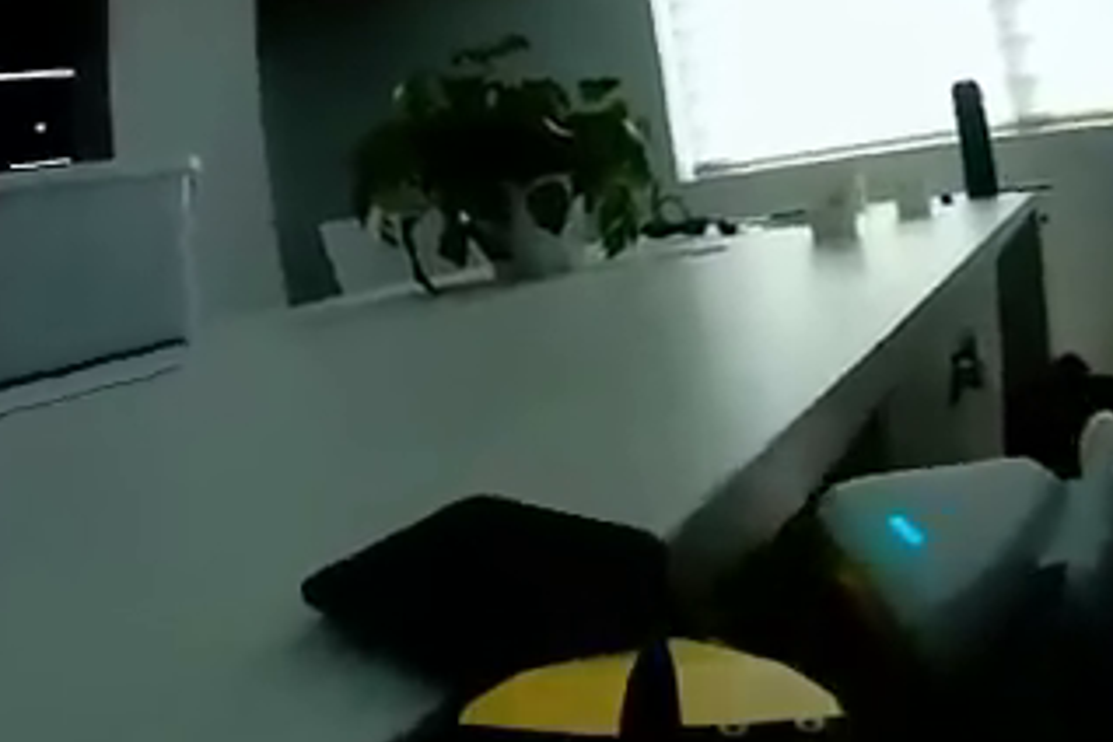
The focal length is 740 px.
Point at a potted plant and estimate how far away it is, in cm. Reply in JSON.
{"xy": [491, 152], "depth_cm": 92.0}
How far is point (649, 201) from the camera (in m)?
1.03
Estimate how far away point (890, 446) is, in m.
0.29
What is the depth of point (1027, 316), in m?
1.13
